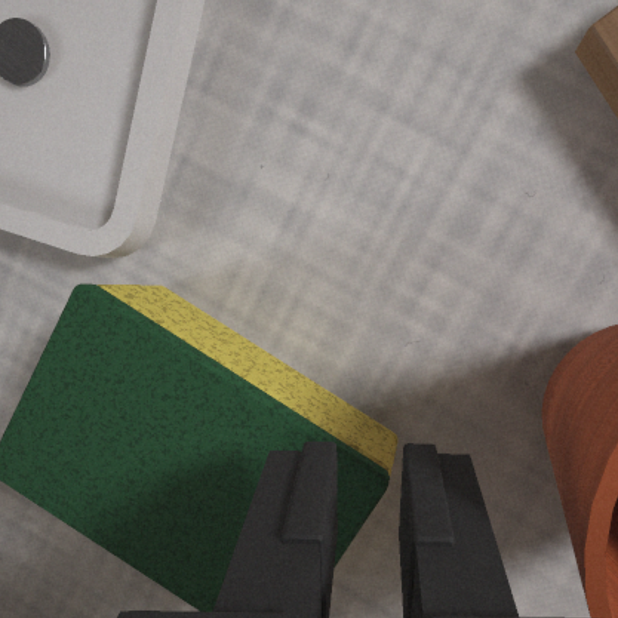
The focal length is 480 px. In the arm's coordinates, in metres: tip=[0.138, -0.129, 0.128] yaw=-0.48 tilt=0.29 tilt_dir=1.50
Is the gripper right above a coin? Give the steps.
Coin: pixel (20, 52)
Where the gripper would land: (390, 422)
Gap right in the image ≈ -0.120 m
Gap up in the image ≈ 0.116 m
Image right, in the arm's axes = (cos(yaw), sin(yaw)) = (cos(-0.48), sin(-0.48)) = (0.887, -0.462)
Image up, in the arm's axes = (-sin(yaw), cos(yaw)) = (0.462, 0.887)
Move = gap right · image right + gap up · image up = -0.120 · (0.887, -0.462) + 0.116 · (0.462, 0.887) = (-0.053, 0.158) m
New position = tip + move = (0.138, -0.129) + (-0.053, 0.158) = (0.085, 0.029) m
Length of the move = √((-0.053)² + 0.158²) = 0.167 m
Lined up (within 0.02 m)? 0.167 ≥ 0.02, so no
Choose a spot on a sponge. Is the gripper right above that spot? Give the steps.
Sponge: pixel (172, 434)
Where the gripper would land: (390, 422)
Gap right in the image ≈ -0.054 m
Gap up in the image ≈ 0.004 m
Image right, in the arm's axes = (cos(yaw), sin(yaw)) = (cos(-0.48), sin(-0.48)) = (0.887, -0.462)
Image up, in the arm's axes = (-sin(yaw), cos(yaw)) = (0.462, 0.887)
Move = gap right · image right + gap up · image up = -0.054 · (0.887, -0.462) + 0.004 · (0.462, 0.887) = (-0.046, 0.028) m
New position = tip + move = (0.138, -0.129) + (-0.046, 0.028) = (0.092, -0.101) m
Length of the move = √((-0.046)² + 0.028²) = 0.054 m
Lined up (within 0.02 m)? 0.054 ≥ 0.02, so no
